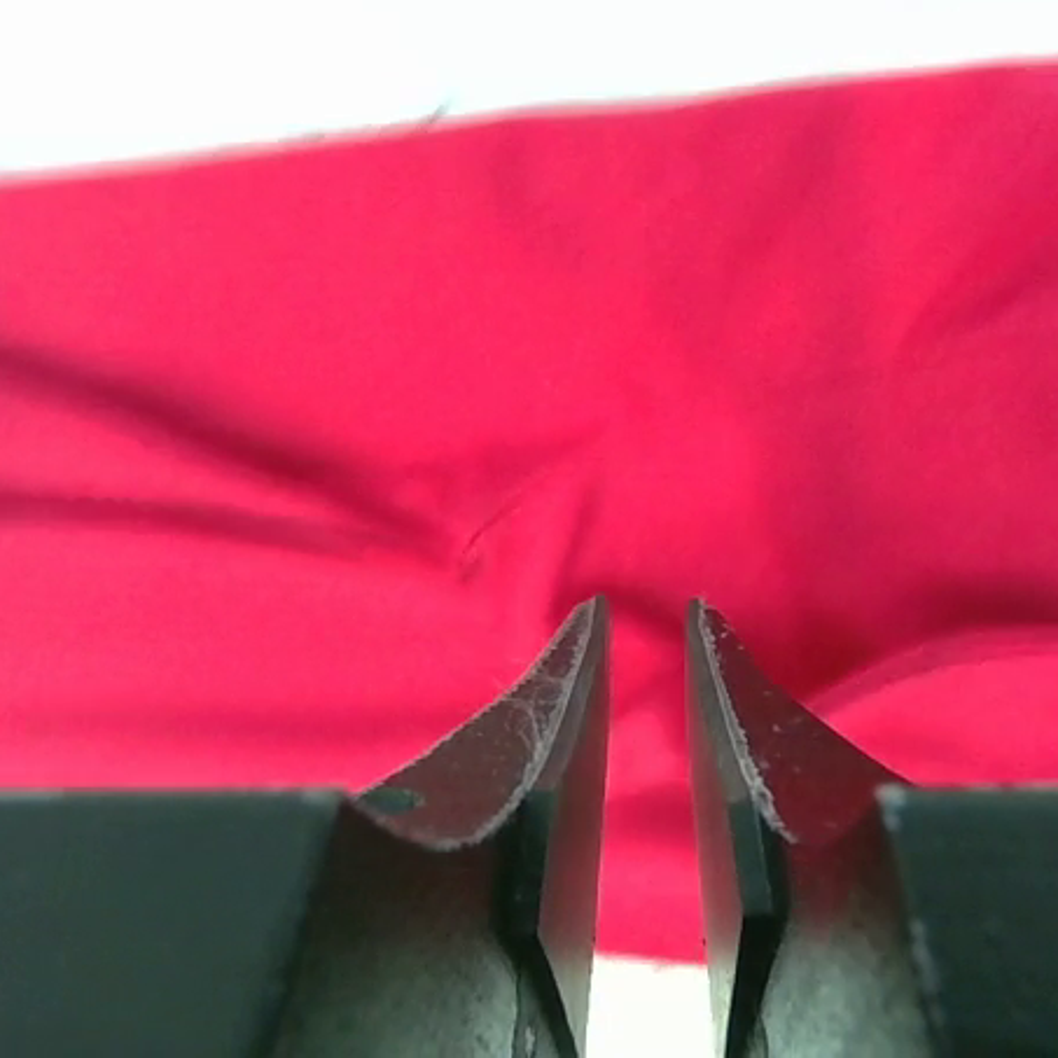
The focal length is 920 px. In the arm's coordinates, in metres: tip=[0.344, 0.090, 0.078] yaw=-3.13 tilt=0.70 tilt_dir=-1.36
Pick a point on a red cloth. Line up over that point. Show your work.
Red cloth: pixel (996, 379)
Where the gripper would land: (691, 542)
Error right in the image ≈ 0.063 m
Error up in the image ≈ 0.037 m
Image right, in the arm's axes = (cos(yaw), sin(yaw)) = (cos(-3.13), sin(-3.13)) = (-1.000, -0.012)
Image up, in the arm's axes = (-sin(yaw), cos(yaw)) = (0.012, -1.000)
Move = error right × image right + error up × image up = 0.063 × (-1.000, -0.012) + 0.037 × (0.012, -1.000) = (-0.063, -0.038) m
New position = tip + move = (0.344, 0.090) + (-0.063, -0.038) = (0.281, 0.052) m
Length of the move = √((-0.063)² + (-0.038)²) = 0.074 m
Lined up before the move (within 0.02 m)? 0.074 ≥ 0.02, so no
